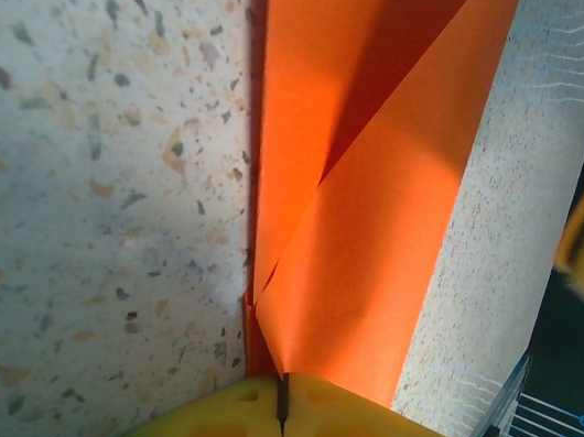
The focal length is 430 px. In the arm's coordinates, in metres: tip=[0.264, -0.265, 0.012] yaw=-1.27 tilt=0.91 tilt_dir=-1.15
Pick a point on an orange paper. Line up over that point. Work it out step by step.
Orange paper: pixel (381, 63)
Going straight down, the gripper lands at: (273, 391)
Offset right in the image ≈ 0.033 m
Offset up in the image ≈ 0.067 m
Image right, in the arm's axes = (cos(yaw), sin(yaw)) = (cos(-1.27), sin(-1.27)) = (0.296, -0.955)
Image up, in the arm's axes = (-sin(yaw), cos(yaw)) = (0.955, 0.296)
Move = offset right × image right + offset up × image up = 0.033 × (0.296, -0.955) + 0.067 × (0.955, 0.296) = (0.074, -0.012) m
New position = tip + move = (0.264, -0.265) + (0.074, -0.012) = (0.338, -0.277) m
Distance to move = √(0.074² + (-0.012)²) = 0.075 m
Lined up to begin with (within 0.02 m)? 0.075 ≥ 0.02, so no
